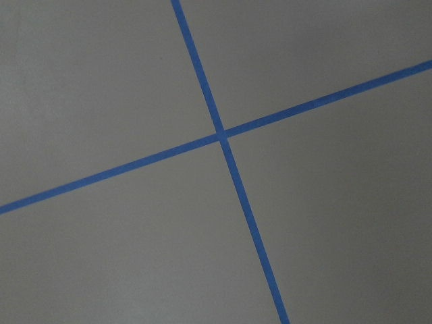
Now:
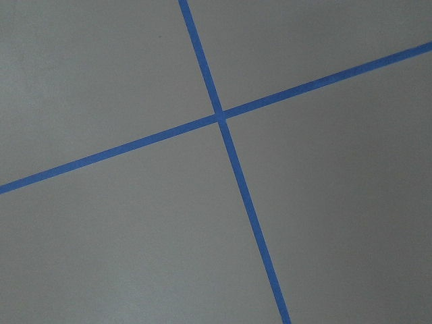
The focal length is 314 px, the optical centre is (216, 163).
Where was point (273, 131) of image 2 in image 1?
[274, 150]
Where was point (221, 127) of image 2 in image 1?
[222, 146]
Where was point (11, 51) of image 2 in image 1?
[14, 73]
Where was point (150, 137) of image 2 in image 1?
[152, 157]
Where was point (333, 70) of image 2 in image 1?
[333, 89]
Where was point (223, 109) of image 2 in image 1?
[225, 128]
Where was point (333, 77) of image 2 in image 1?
[333, 96]
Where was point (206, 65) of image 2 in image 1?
[207, 85]
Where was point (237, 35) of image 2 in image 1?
[237, 55]
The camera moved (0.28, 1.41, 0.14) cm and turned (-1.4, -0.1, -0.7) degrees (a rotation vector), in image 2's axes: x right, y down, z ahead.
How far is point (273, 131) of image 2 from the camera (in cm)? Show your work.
In image 1: (274, 150)
Lens distortion: small
Without the rotation = (274, 150) rotated by (1.4, 0.1, 0.7) degrees = (275, 143)
Shift in y = 143 - 131 = 12 px
Pixels from centre = 143 - 163 = -20 px
Depth = (focal length * move down - pixels from centre * move ahead) / shift = (314 * 1.41 - (-20) * 0.14) / 12 = (442.74 - (-2.8)) / 12 = 445.54 / 12 = 37.1 cm
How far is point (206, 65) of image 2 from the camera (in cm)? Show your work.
In image 1: (207, 85)
Lens distortion: small
Without the rotation = (207, 85) rotated by (1.4, 0.1, 0.7) degrees = (208, 77)
Shift in y = 77 - 65 = 12 px
Pixels from centre = 77 - 163 = -86 px
Depth = (focal length * move down - pixels from centre * move ahead) / shift = (314 * 1.41 - (-86) * 0.14) / 12 = (442.74 - (-12.04)) / 12 = 454.78 / 12 = 37.9 cm
